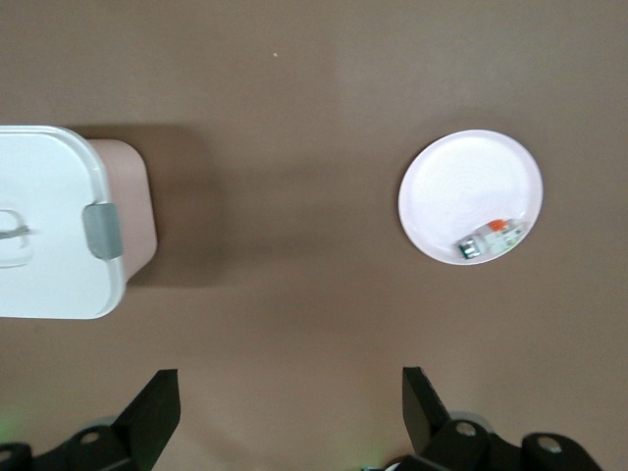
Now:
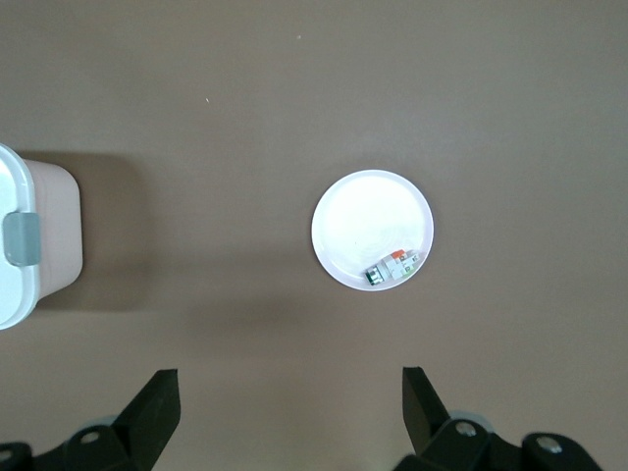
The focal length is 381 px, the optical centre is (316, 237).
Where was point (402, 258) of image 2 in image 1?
[504, 231]
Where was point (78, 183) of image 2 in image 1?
[142, 157]
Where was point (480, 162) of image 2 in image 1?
[607, 112]
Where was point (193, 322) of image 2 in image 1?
[272, 297]
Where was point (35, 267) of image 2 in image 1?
[119, 258]
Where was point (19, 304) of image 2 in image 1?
[109, 295]
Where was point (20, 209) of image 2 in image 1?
[97, 201]
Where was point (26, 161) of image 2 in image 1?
[93, 144]
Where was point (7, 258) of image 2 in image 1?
[92, 252]
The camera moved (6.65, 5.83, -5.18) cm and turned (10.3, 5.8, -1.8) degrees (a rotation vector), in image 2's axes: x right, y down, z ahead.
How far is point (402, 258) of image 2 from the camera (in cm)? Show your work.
In image 1: (504, 231)
Lens distortion: small
Corrected for the turn = (504, 231) rotated by (-10.3, -5.8, 1.8) degrees = (459, 304)
Parallax in x = 459 - 402 = 57 px
Pixels from centre = 459 - 316 = 143 px
Depth = (focal length * move right - pixels from centre * move ahead) / parallax = (381 * 6.65 - 143 * (-5.18)) / 57 = (2533.65 - (-740.74)) / 57 = 3274.39 / 57 = 57.4 cm
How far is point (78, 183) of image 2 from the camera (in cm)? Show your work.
In image 1: (142, 157)
Lens distortion: small
Corrected for the turn = (142, 157) rotated by (-10.3, -5.8, 1.8) degrees = (99, 218)
Parallax in y = 218 - 183 = 35 px
Pixels from centre = 218 - 237 = -19 px
Depth = (focal length * move down - pixels from centre * move ahead) / parallax = (381 * 5.83 - (-19) * (-5.18)) / 35 = (2221.23 - 98.42) / 35 = 2122.81 / 35 = 60.7 cm
